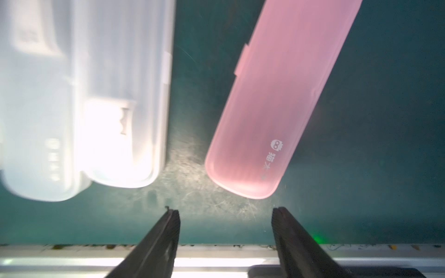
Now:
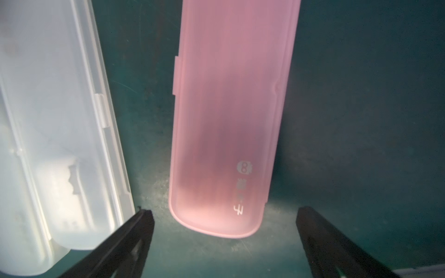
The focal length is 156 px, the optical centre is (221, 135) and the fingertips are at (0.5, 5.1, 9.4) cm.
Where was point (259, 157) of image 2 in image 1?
[289, 140]
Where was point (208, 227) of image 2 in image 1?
[234, 186]
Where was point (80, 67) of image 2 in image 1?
[157, 25]
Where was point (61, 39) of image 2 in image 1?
out of view
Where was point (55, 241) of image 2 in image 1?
[84, 172]
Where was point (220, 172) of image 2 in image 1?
[256, 145]
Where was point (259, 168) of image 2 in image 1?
[286, 148]
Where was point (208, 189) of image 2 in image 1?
[243, 157]
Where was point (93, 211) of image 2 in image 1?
[135, 153]
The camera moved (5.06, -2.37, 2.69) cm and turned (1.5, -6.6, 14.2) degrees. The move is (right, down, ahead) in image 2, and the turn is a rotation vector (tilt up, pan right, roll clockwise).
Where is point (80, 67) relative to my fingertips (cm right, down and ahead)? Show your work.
In image 1: (157, 25)
Lens distortion: small
Corrected for the turn = (157, 25) rotated by (-1.5, 6.6, -14.2) degrees = (155, 52)
Disparity in x = 155 - 80 = 75 px
Pixels from centre = 155 - 221 = -66 px
Depth = (focal length * move right - pixels from centre * move ahead) / disparity = (156 * 5.06 - (-66) * 2.69) / 75 = (789.36 - (-177.54)) / 75 = 966.9 / 75 = 12.9 cm
Right of the camera ≈ -11.7 cm
Down from the camera ≈ -5.2 cm
From the fingertips = (right, down, depth) - fingertips = (-11.7, -5.2, 12.9) - (0.5, 5.1, 9.4) = (-12.2, -10.3, 3.5) cm
Between the fingers? no
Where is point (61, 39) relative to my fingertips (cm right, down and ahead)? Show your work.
In image 1: out of view, so can't triangulate
Estimated depth ≈ 12.4 cm
Right of the camera ≈ -12.8 cm
Down from the camera ≈ -7.1 cm
From the fingertips = (right, down, depth) - fingertips = (-12.8, -7.1, 12.4) - (0.5, 5.1, 9.4) = (-13.3, -12.2, 3.0) cm
Between the fingers? no
